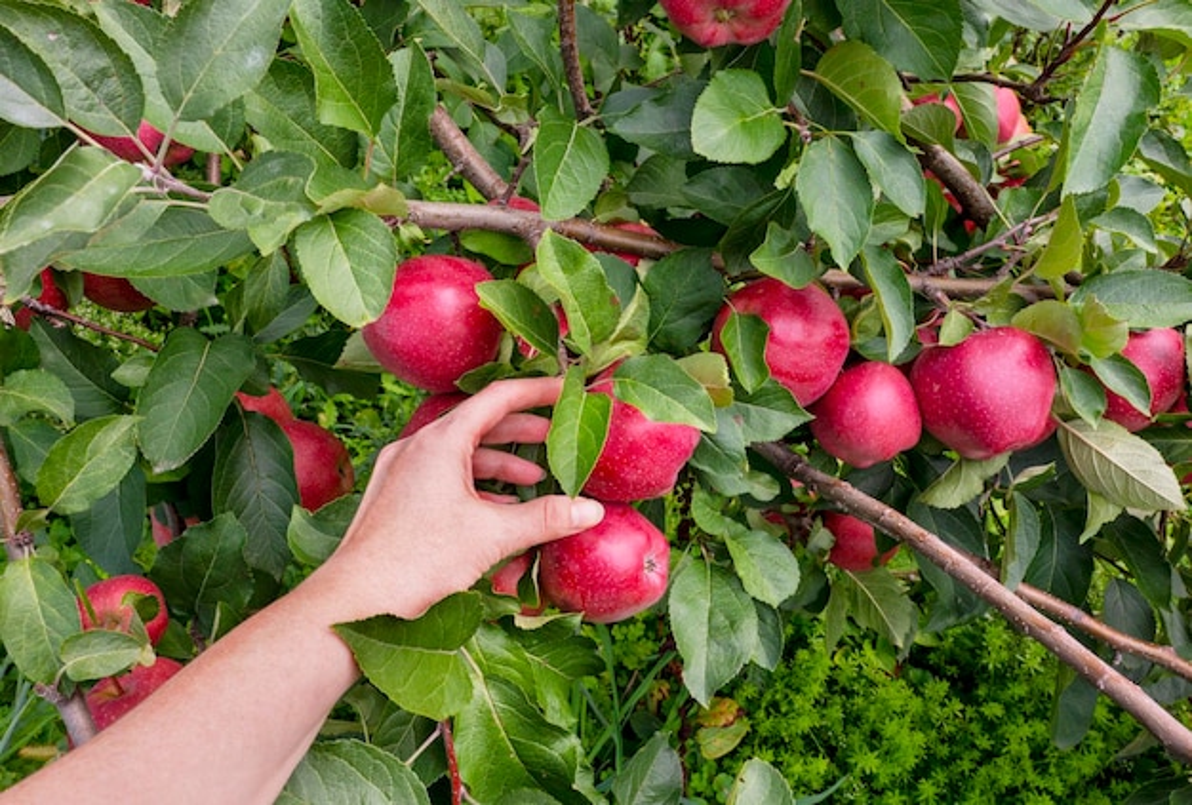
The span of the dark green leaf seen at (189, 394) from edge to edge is 4.8 cm.
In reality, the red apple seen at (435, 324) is 7.2 cm wide.
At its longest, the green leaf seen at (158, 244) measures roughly 9.5 cm.
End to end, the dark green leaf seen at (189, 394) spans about 8.2 cm.
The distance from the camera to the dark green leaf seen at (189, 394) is 90.2 cm.
